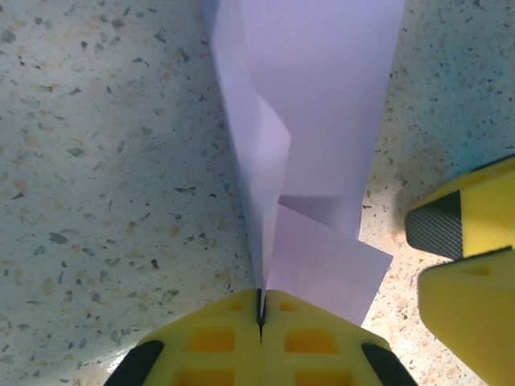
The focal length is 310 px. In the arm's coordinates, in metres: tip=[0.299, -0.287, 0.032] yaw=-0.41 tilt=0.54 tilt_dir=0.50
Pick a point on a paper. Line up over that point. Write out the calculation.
Paper: pixel (302, 64)
Where the gripper would land: (241, 284)
Offset right in the image ≈ 0.023 m
Offset up in the image ≈ 0.080 m
Image right, in the arm's axes = (cos(yaw), sin(yaw)) = (cos(-0.41), sin(-0.41)) = (0.917, -0.399)
Image up, in the arm's axes = (-sin(yaw), cos(yaw)) = (0.399, 0.917)
Move = offset right × image right + offset up × image up = 0.023 × (0.917, -0.399) + 0.080 × (0.399, 0.917) = (0.053, 0.064) m
Goal = tip + move = (0.299, -0.287) + (0.053, 0.064) = (0.352, -0.223) m
Distance to move = √(0.053² + 0.064²) = 0.083 m
Lined up before moving (within 0.02 m)? 0.083 ≥ 0.02, so no
